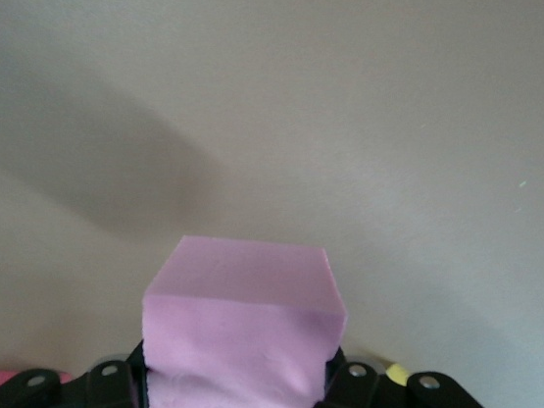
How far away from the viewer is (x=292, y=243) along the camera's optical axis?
11.25 inches

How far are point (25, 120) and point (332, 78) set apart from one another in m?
0.200

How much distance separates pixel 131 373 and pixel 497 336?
0.340m

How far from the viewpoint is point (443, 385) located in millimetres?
105

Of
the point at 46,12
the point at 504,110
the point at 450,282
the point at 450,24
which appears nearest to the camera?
the point at 46,12

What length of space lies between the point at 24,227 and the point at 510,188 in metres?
0.361

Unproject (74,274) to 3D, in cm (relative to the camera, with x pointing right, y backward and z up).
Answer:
(-14.1, -26.7, -5.0)

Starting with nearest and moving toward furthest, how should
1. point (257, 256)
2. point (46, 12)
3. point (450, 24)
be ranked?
point (257, 256), point (46, 12), point (450, 24)

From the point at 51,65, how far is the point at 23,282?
0.493 ft

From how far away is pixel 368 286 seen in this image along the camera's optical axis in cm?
30.6

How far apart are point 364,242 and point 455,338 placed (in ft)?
0.432

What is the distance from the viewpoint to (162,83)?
243mm

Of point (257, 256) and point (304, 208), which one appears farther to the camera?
point (304, 208)

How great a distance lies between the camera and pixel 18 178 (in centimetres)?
24.4

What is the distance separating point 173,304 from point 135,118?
170 millimetres

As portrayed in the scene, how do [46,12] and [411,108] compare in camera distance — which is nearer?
[46,12]

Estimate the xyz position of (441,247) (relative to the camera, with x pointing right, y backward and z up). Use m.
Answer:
(0.136, -0.307, -0.035)

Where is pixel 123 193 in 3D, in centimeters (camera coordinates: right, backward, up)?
(-10.2, -25.7, 0.7)

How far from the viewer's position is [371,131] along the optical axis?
272 mm

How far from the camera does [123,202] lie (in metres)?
0.259

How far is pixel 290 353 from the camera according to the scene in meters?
0.116

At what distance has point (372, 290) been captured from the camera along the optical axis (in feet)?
1.010
